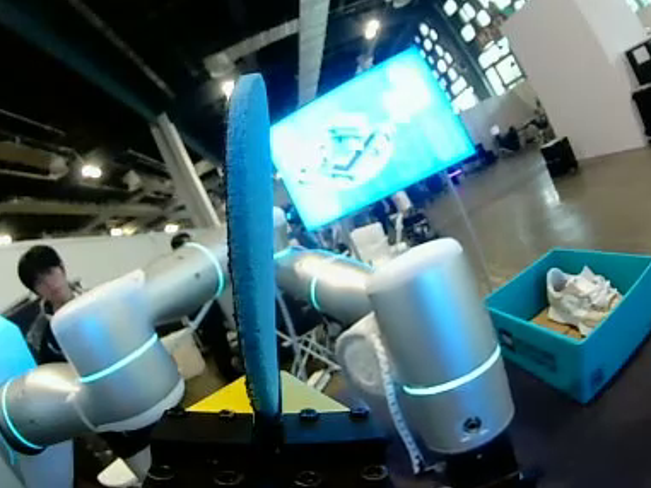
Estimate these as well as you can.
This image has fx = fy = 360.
Let me know whether point (465,43) is farther from the camera than 10 meters.
No

is the camera less than 9 meters away from point (368,34)
Yes

depth of point (480,226) relative to point (508,238), how much more
Roughly is fine.
0.8 meters

Report the depth value at point (434,464). Roughly is fine.
0.3 meters

Check: point (569,246) nearer than 4.1 meters to camera?
Yes

